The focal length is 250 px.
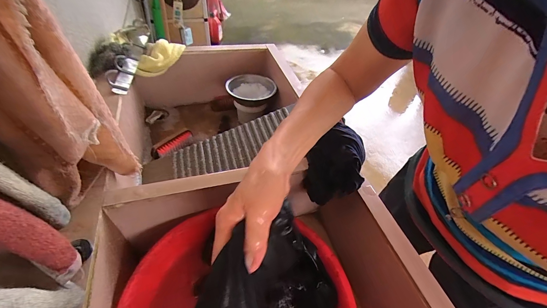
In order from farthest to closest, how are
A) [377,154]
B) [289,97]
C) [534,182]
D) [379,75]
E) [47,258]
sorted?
[377,154], [289,97], [379,75], [47,258], [534,182]

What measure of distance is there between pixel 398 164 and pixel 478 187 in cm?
154.0

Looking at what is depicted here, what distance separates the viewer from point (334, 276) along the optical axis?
44.9cm

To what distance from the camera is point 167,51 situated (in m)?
0.788

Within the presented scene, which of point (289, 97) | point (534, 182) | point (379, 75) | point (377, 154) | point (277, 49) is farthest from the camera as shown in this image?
point (277, 49)

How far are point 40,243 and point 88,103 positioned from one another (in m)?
0.197

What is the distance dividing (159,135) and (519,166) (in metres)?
0.841

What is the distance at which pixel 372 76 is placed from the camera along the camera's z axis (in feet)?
1.099

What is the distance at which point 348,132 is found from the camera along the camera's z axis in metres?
0.480

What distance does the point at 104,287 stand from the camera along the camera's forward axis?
39.6 cm

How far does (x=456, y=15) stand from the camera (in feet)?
0.683

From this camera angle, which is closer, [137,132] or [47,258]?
[47,258]

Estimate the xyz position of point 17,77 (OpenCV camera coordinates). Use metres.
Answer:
(-0.276, -0.082, 0.269)

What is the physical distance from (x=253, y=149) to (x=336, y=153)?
0.226m

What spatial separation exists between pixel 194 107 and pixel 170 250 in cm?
62.6

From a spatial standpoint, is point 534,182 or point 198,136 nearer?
point 534,182

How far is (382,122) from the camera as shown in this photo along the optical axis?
5.837ft

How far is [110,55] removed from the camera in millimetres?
658

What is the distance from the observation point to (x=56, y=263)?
0.883ft

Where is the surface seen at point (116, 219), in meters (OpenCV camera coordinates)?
(-0.280, 0.118, 0.446)

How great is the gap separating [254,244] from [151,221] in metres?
0.351

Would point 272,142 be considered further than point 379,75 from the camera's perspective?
No

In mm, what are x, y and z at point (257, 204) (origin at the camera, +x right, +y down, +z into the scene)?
(-15, 45, 223)
